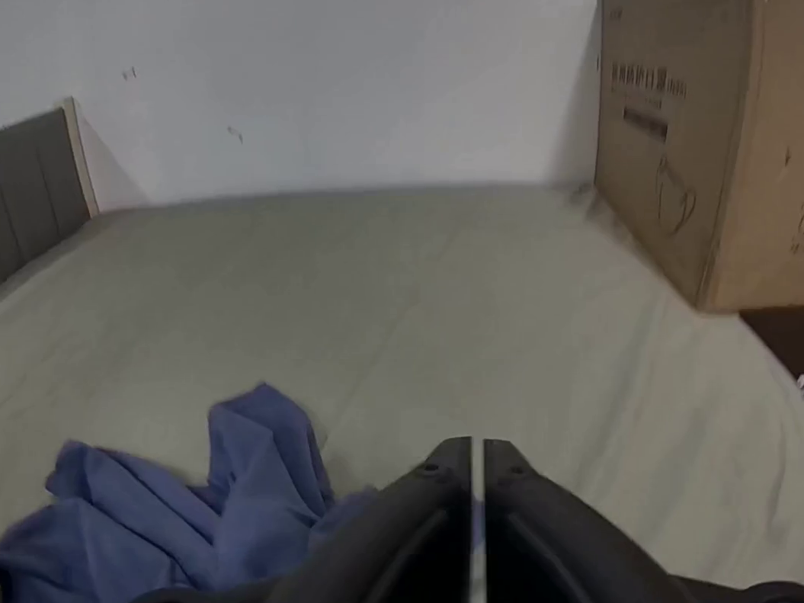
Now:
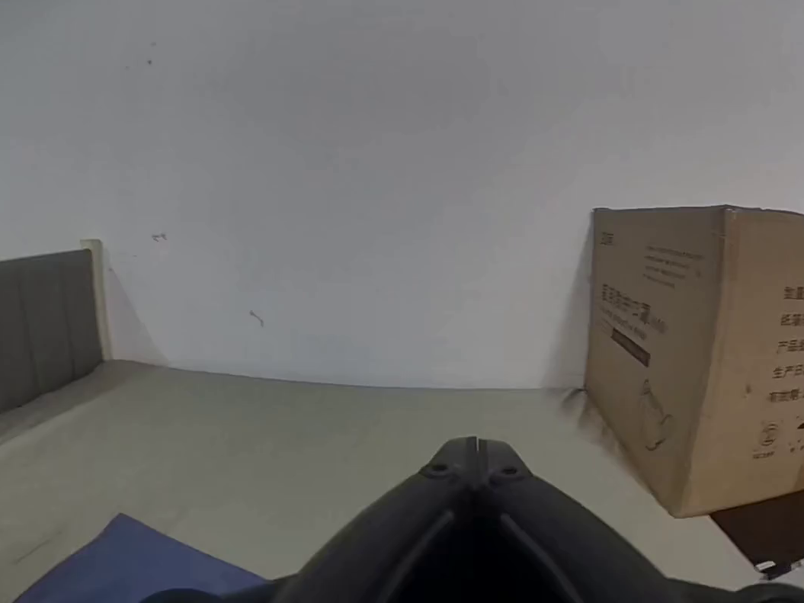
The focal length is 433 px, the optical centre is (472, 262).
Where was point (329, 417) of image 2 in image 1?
[313, 220]
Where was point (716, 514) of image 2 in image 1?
[747, 313]
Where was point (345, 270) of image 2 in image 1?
[325, 66]
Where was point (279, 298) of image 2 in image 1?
[257, 108]
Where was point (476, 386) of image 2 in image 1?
[476, 183]
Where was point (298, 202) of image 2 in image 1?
[268, 2]
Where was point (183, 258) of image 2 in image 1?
[155, 89]
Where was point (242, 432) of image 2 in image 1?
[220, 247]
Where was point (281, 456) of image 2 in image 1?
[257, 262]
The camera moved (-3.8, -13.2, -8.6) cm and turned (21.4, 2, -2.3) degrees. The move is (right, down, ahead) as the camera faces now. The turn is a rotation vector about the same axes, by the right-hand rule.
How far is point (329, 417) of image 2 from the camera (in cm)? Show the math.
In image 1: (313, 220)
Lens distortion: too large to triangulate
Depth ≈ 90.9 cm
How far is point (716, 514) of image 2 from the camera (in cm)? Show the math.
In image 1: (747, 313)
Lens distortion: too large to triangulate
Depth ≈ 56.3 cm
